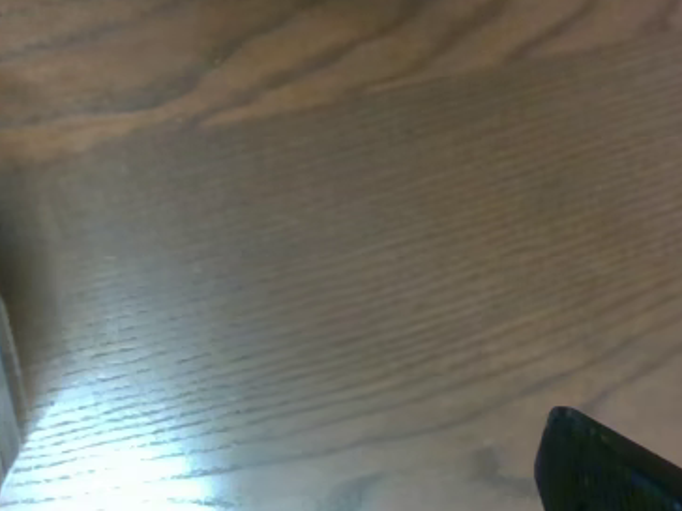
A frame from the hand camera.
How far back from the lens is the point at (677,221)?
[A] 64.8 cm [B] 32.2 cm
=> B
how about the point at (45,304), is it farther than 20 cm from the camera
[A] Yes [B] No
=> A
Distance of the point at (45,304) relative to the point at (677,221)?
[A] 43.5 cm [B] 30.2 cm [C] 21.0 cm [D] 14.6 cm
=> B
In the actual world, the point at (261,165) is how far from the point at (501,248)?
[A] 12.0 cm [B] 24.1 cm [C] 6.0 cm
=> A
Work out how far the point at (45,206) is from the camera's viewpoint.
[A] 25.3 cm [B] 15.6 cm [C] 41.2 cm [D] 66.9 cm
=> A
